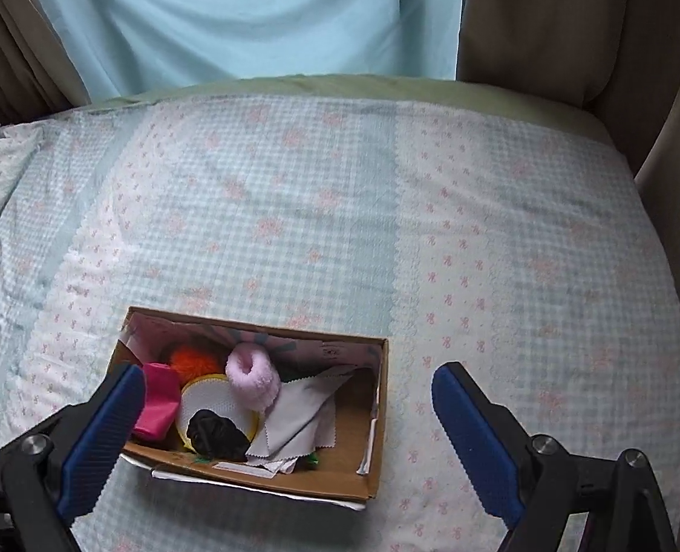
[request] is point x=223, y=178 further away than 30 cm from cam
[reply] yep
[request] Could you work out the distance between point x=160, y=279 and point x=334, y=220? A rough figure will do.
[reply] approx 29 cm
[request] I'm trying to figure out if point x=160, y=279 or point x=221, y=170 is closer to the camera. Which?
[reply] Point x=160, y=279 is in front.
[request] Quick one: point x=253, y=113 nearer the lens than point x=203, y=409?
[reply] nope
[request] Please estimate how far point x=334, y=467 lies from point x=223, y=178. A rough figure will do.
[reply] Around 52 cm.
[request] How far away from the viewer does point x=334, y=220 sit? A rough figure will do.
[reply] I'd say 58 cm.
